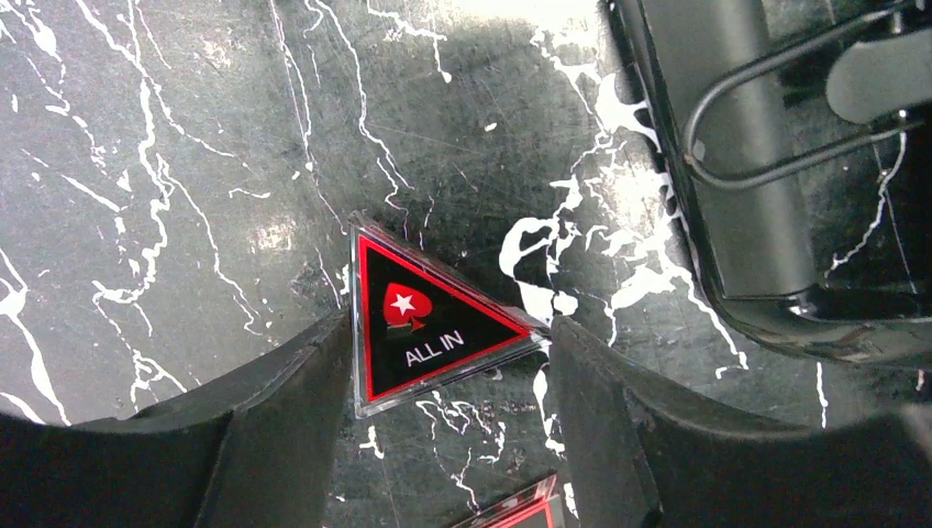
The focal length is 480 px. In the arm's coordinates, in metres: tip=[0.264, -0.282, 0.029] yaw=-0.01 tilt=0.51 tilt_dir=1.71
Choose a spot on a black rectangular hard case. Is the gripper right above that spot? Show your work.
Black rectangular hard case: pixel (753, 237)
Where the gripper would land: (449, 325)
Error right in the picture ≈ 0.077 m
Error up in the picture ≈ 0.037 m
Picture right, in the arm's axes = (cos(yaw), sin(yaw)) = (cos(-0.01), sin(-0.01)) = (1.000, -0.010)
Picture up, in the arm's axes = (-sin(yaw), cos(yaw)) = (0.010, 1.000)
Move = error right × picture right + error up × picture up = 0.077 × (1.000, -0.010) + 0.037 × (0.010, 1.000) = (0.077, 0.036) m
Goal = tip + move = (0.264, -0.282) + (0.077, 0.036) = (0.341, -0.246) m
Length of the move = √(0.077² + 0.036²) = 0.085 m
Lined up (within 0.02 m)? 0.085 ≥ 0.02, so no
